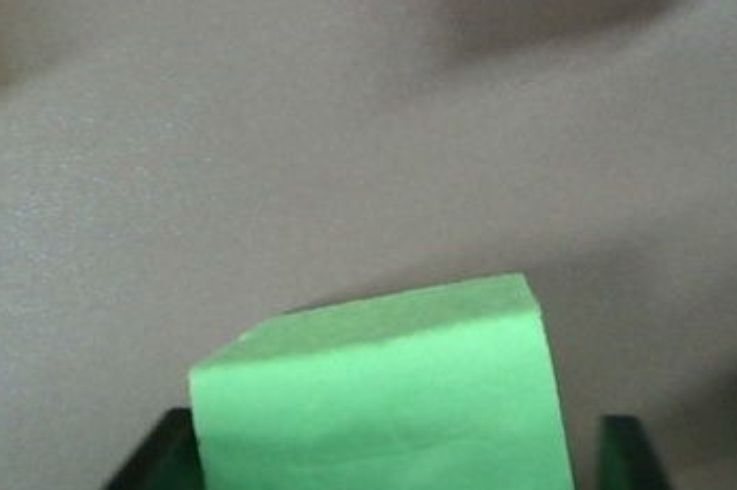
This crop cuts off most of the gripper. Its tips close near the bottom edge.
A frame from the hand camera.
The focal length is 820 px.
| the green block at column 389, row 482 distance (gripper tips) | 1.3 in |
